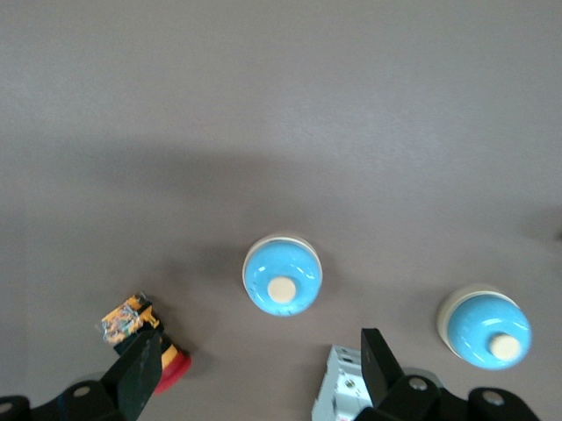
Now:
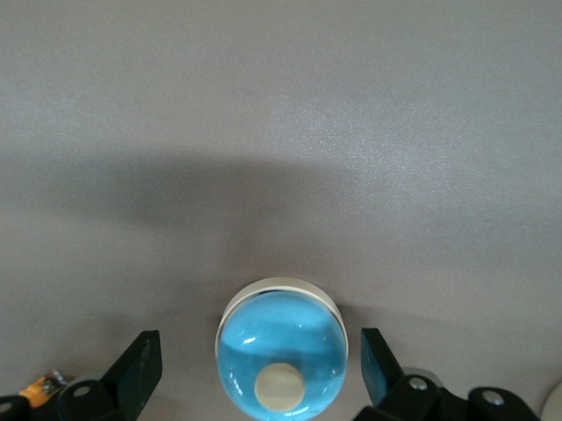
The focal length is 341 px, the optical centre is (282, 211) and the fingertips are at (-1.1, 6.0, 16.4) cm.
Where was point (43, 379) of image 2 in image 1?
[135, 296]
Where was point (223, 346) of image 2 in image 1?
[248, 270]
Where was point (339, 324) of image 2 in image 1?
[317, 260]
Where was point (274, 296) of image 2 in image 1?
[277, 242]
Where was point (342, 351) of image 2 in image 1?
[318, 273]
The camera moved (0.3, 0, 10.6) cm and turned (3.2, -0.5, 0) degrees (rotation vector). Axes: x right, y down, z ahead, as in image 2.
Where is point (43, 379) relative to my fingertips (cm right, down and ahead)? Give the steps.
In image 1: (135, 296)
Lens distortion: small
With the camera's turn undone = (135, 296) rotated by (-3.2, 0.5, 0) degrees = (136, 316)
Shift in x = 136 − 43 = 93 px
Pixels from centre = 136 − 282 = -146 px
Depth = (focal length × move right − pixels from centre × move ahead) ÷ shift = (341 × 0.3 − (-146) × 10.6) ÷ 93 = (102.3 − (-1547.6)) ÷ 93 = 1649.9 ÷ 93 = 17.7 cm
Right of the camera ≈ -12.6 cm
Down from the camera ≈ 8.8 cm
Offset = (right, down, depth) − fingertips = (-12.6, 8.8, 17.7) − (-1.1, 6.0, 16.4) = (-11.5, 2.8, 1.3) cm
Between the fingers? no
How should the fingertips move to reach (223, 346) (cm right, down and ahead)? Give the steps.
In image 1: (248, 270)
Lens distortion: small
With the camera's turn undone = (248, 270) rotated by (-3.2, 0.5, 0) degrees = (251, 290)
Shift in y = 290 − 346 = -56 px
Pixels from centre = 290 − 211 = 79 px
Depth = (focal length × move down − pixels from centre × move ahead) ÷ shift = (341 × 0 − 79 × 10.6) ÷ (-56) = (0 − 837.4) ÷ (-56) = -837.4 ÷ (-56) = 15.0 cm
Right of the camera = (x − centre x) × depth ÷ focal length = (223 − 282) × 15.0 ÷ 341 = -2.6 cm
Down from the camera = (y − centre y) × depth ÷ focal length = (346 − 211) × 15.0 ÷ 341 = 5.9 cm
Offset = (right, down, depth) − fingertips = (-2.6, 5.9, 15.0) − (-1.1, 6.0, 16.4) = (-1.5, -0.1, -1.4) cm
Between the fingers? yes
